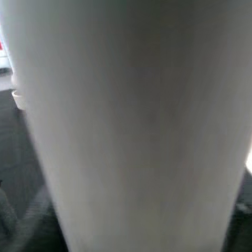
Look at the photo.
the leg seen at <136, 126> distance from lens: 4 centimeters
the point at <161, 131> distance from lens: 4 centimeters
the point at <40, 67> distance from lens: 4 centimeters
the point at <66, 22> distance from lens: 4 centimeters
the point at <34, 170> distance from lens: 37 centimeters
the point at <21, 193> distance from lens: 32 centimeters
